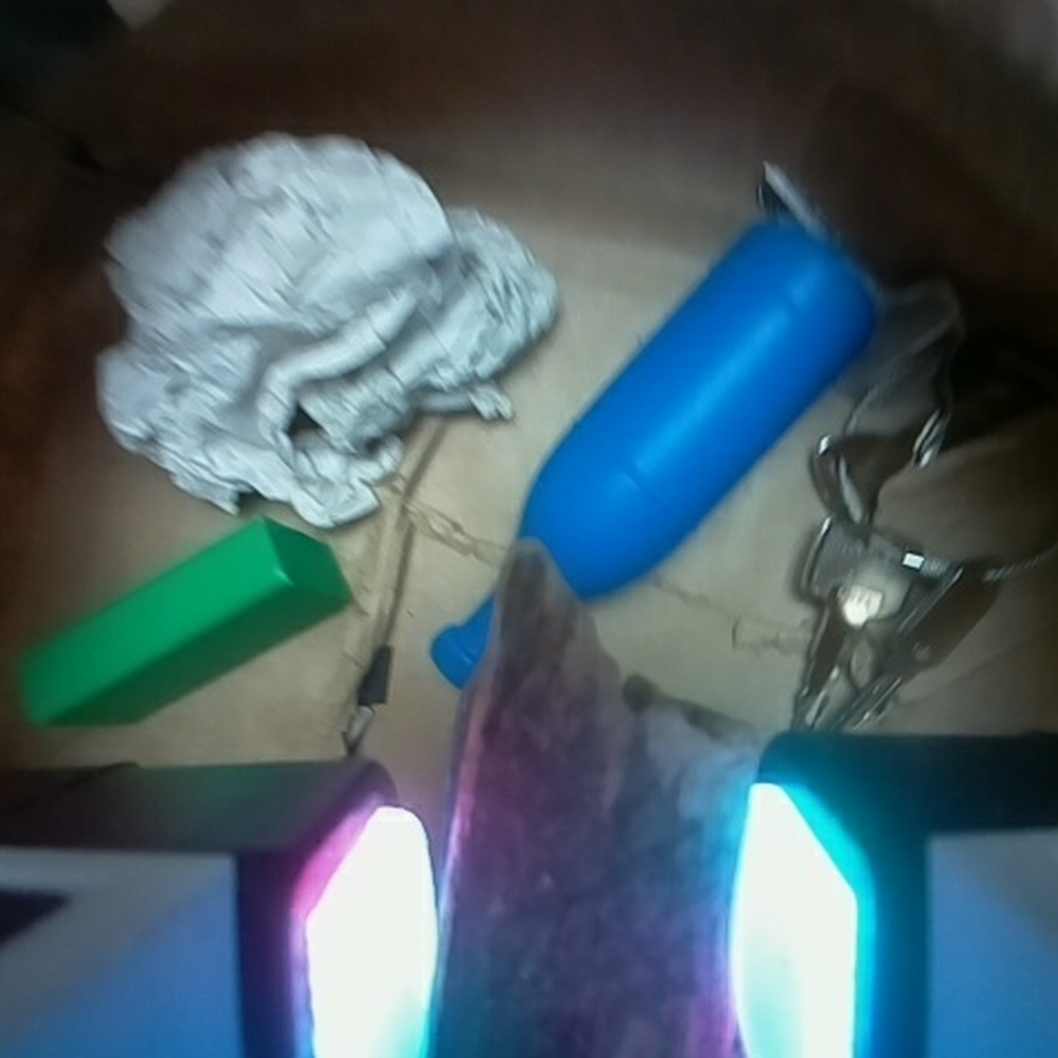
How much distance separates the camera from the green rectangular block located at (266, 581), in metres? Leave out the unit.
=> 0.139
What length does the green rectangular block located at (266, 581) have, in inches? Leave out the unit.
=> 2.7
